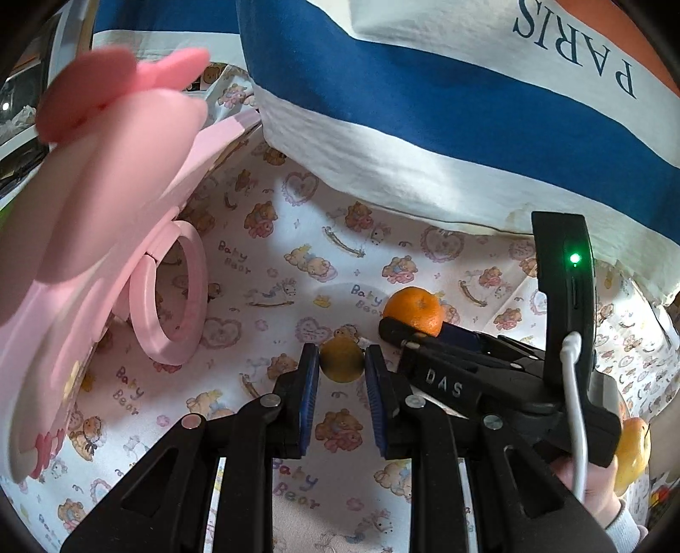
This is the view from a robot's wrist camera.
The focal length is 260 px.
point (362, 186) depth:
12.5 cm.
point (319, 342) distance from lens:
19.9 cm.
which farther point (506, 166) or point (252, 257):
Point (252, 257).
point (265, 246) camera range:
22.0 cm.
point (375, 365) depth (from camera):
10.0 cm.
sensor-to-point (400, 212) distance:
13.5 cm.
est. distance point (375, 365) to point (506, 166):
13.1 cm.
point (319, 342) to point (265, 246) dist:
9.4 cm.
